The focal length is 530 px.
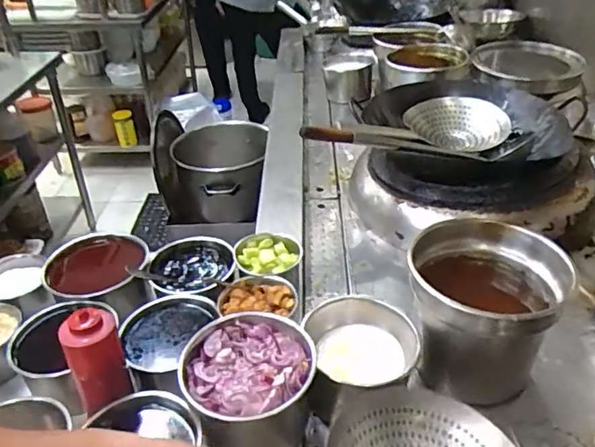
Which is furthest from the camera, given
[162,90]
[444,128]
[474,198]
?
[162,90]

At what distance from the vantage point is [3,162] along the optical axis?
4.993 feet

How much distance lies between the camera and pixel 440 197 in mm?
1048

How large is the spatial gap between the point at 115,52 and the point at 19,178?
681 millimetres

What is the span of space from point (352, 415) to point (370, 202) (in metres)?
0.563

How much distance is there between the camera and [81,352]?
679 mm

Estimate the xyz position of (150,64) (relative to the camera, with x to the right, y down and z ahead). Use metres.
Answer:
(-0.597, -0.648, 2.173)

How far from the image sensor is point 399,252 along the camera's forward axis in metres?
1.101

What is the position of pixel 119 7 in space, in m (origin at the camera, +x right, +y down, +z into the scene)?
(-0.613, -0.744, 1.836)

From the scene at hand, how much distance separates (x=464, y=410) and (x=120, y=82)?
191.3 centimetres

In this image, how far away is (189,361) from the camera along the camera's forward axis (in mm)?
694

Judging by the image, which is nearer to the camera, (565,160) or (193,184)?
(565,160)

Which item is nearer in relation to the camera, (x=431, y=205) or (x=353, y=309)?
(x=353, y=309)

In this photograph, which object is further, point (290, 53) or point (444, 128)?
point (290, 53)

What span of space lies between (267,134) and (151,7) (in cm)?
66.7

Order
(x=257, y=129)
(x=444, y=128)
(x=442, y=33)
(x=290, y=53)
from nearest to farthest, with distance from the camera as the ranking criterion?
(x=444, y=128) → (x=442, y=33) → (x=257, y=129) → (x=290, y=53)

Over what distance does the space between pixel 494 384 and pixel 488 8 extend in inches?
69.42

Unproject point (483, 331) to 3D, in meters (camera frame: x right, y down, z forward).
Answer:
(0.249, 0.144, 0.712)

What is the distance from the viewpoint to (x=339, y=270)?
1061 millimetres

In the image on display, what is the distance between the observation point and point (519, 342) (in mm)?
781

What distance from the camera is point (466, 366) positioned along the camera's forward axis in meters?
0.825

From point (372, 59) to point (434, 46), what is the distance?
0.664 feet

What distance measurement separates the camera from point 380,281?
1.036m
